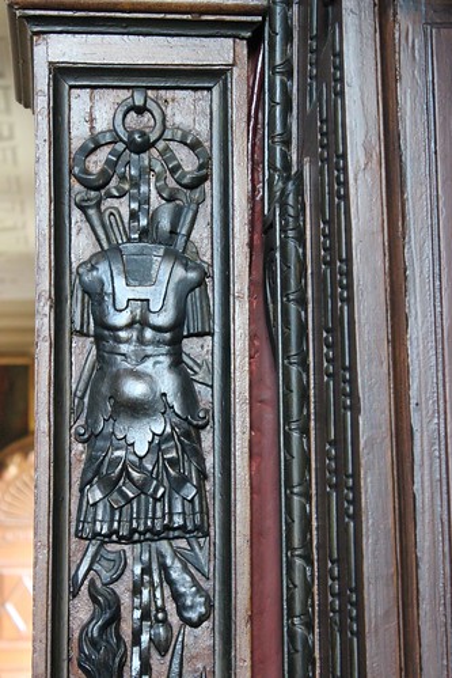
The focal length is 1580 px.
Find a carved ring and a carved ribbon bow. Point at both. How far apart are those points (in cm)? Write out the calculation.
Carved ring: pixel (139, 135), depth ≈ 152.2 cm
Carved ribbon bow: pixel (143, 161), depth ≈ 153.0 cm
Gap across the image ≈ 2.4 cm
Depth gap = 153.0 - 152.2 = 0.8 cm
Total distance = √(gap across the image² + depth gap²) = √(2.4² + 0.8²) = 2.5 cm
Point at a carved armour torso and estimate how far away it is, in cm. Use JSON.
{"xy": [141, 398], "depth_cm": 148.0}
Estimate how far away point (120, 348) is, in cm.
149.3
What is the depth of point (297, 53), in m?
1.523
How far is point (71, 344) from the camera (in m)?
1.498
